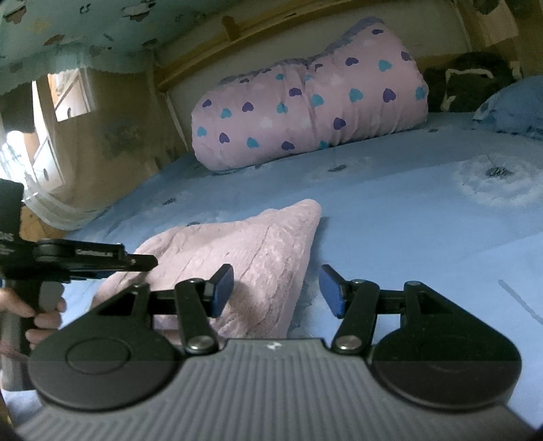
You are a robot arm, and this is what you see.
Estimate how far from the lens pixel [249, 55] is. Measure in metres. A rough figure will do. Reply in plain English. In this image, the depth of pixel [249, 55] is roughly 1.26 m.
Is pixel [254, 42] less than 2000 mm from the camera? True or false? True
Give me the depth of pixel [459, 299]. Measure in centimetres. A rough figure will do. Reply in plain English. In this image, the depth of pixel [459, 299] is roughly 15 cm.
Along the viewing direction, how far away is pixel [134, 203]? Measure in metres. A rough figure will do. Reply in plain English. Measured from the camera, pixel [134, 203] is 1.04 m away.
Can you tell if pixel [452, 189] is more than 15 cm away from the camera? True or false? True
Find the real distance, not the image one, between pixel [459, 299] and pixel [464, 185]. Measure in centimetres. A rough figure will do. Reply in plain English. Straight-line distance, pixel [459, 299] to pixel [464, 185]: 22 cm.
